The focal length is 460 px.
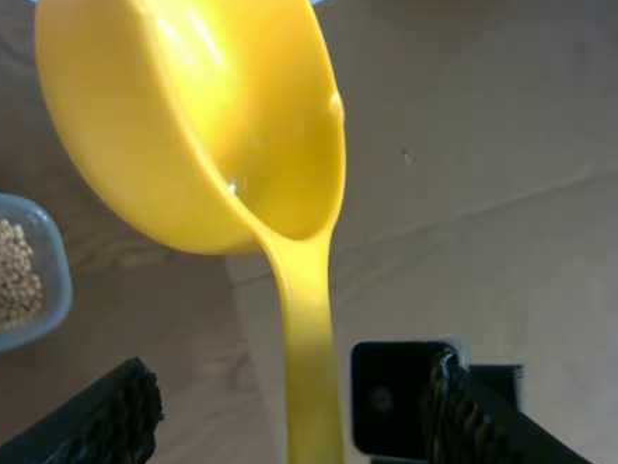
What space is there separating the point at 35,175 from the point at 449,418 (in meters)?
0.520

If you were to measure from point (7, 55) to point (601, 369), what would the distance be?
845 mm

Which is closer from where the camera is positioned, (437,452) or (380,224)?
(437,452)

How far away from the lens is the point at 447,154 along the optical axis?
0.687 meters

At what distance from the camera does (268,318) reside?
0.801 metres

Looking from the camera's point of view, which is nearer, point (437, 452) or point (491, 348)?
point (437, 452)

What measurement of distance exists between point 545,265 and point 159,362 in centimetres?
54.7

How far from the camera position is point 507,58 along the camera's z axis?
65.5 cm

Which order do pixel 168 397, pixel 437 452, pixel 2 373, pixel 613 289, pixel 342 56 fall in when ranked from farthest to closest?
pixel 342 56
pixel 613 289
pixel 168 397
pixel 2 373
pixel 437 452

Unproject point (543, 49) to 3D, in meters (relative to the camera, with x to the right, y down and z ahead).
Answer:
(0.328, -0.255, 0.640)

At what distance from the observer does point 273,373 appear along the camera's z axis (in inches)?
31.74

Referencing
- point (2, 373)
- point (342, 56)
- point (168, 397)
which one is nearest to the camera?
point (2, 373)

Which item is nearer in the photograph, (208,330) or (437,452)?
(437,452)

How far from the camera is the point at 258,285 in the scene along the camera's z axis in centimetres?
80.2

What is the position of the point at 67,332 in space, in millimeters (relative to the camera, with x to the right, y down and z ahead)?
(-250, 105, 465)

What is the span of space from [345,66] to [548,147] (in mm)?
327

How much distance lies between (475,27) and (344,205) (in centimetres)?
32.6

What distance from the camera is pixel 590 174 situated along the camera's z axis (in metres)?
0.628

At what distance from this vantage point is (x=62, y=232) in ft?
1.630

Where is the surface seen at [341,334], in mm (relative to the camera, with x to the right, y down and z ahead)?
(53, 168, 752)

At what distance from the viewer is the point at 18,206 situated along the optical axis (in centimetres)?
36.8

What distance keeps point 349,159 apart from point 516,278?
1.005 ft

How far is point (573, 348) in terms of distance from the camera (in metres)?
0.643
